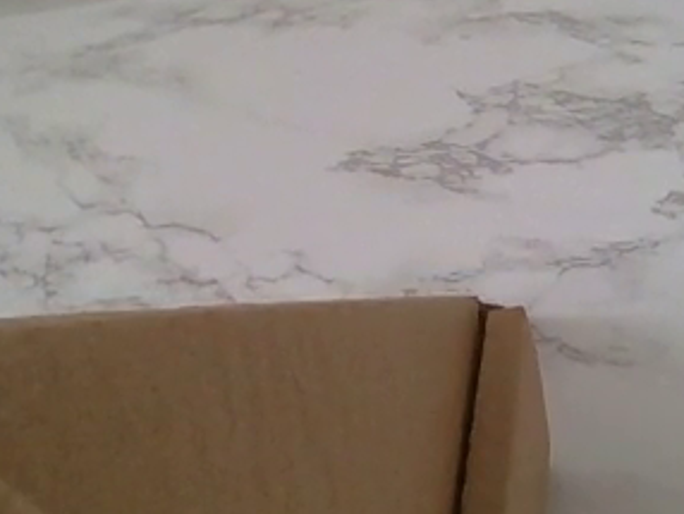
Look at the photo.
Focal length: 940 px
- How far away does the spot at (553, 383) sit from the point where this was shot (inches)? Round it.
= 9
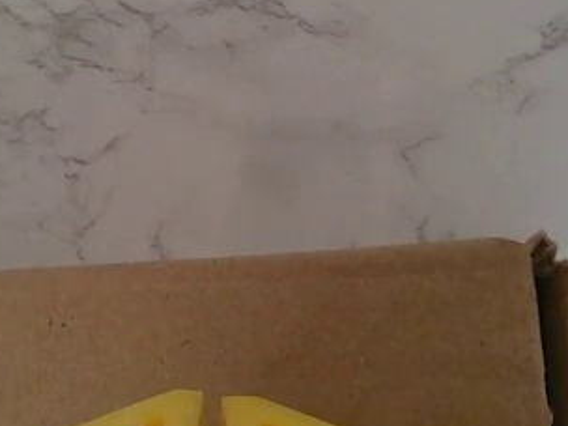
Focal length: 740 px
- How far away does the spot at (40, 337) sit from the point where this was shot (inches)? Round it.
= 5
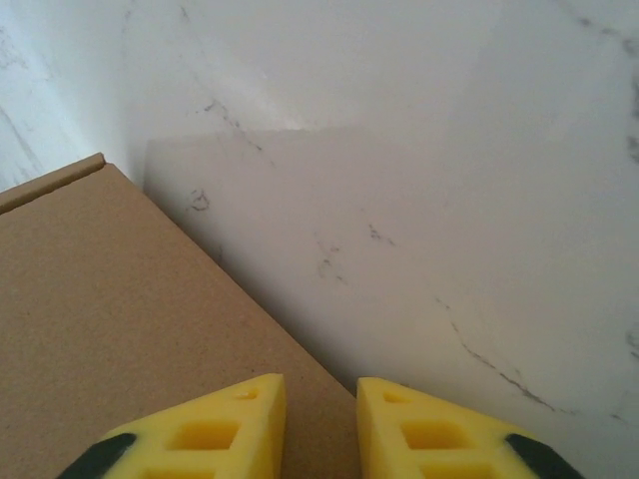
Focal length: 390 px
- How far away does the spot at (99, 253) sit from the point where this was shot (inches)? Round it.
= 5
